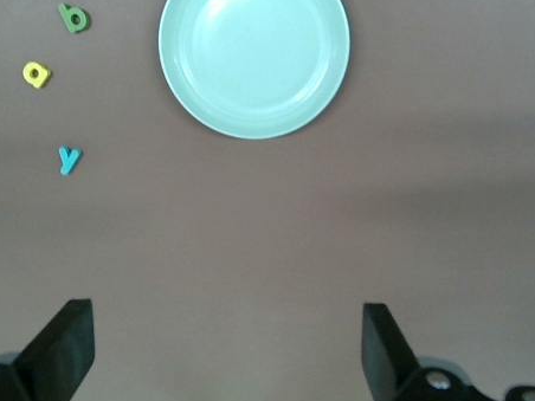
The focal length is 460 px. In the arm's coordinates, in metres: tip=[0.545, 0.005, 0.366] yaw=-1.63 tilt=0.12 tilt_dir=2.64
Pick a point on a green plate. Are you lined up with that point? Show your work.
Green plate: at (255, 41)
Going straight down, the gripper lands at: (265, 130)
Error right in the picture ≈ -0.011 m
Error up in the picture ≈ 0.096 m
Picture right, in the arm's axes = (cos(yaw), sin(yaw)) = (cos(-1.63), sin(-1.63)) = (-0.059, -0.998)
Picture up, in the arm's axes = (-sin(yaw), cos(yaw)) = (0.998, -0.059)
Move = error right × picture right + error up × picture up = -0.011 × (-0.059, -0.998) + 0.096 × (0.998, -0.059) = (0.096, 0.005) m
Target = tip + move = (0.545, 0.005) + (0.096, 0.005) = (0.641, 0.010) m
Distance to move = √(0.096² + 0.005²) = 0.096 m
Lined up (within 0.02 m)? 0.096 ≥ 0.02, so no
